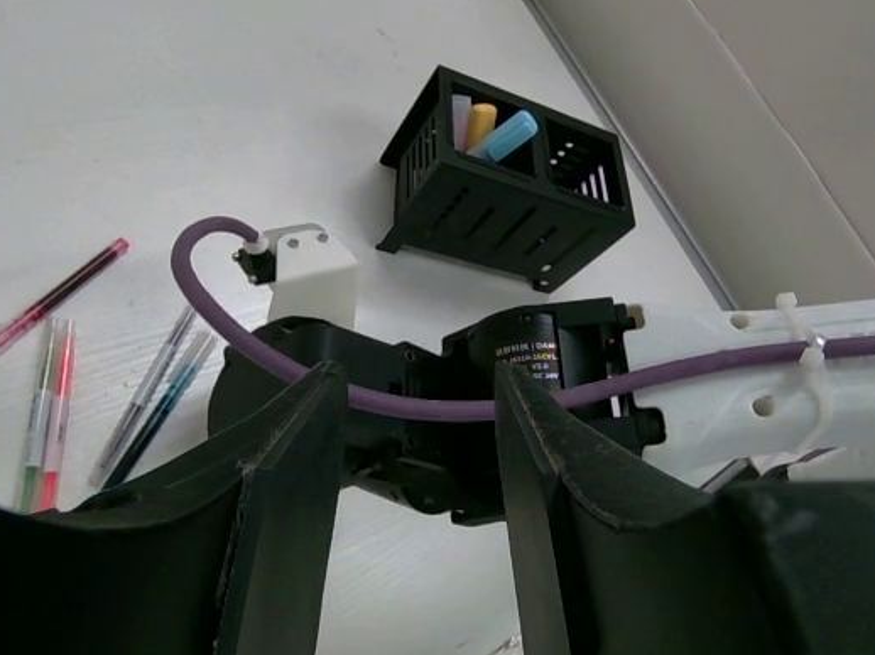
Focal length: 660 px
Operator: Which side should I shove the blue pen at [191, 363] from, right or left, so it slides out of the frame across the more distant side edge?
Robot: Left
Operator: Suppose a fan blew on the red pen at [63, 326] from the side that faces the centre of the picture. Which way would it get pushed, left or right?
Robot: Left
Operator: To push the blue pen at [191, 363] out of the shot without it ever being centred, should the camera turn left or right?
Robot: Right
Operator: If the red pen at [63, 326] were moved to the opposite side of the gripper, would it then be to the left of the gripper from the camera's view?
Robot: No
